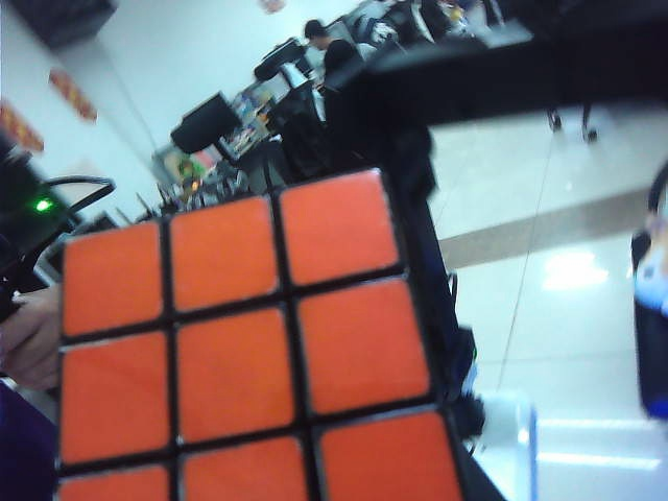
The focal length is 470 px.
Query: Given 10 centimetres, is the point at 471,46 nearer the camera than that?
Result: No
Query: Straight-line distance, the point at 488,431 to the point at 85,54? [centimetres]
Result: 323
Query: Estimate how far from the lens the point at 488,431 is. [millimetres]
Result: 599
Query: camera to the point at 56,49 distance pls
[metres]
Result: 2.84
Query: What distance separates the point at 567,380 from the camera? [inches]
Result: 35
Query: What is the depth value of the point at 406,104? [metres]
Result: 0.33
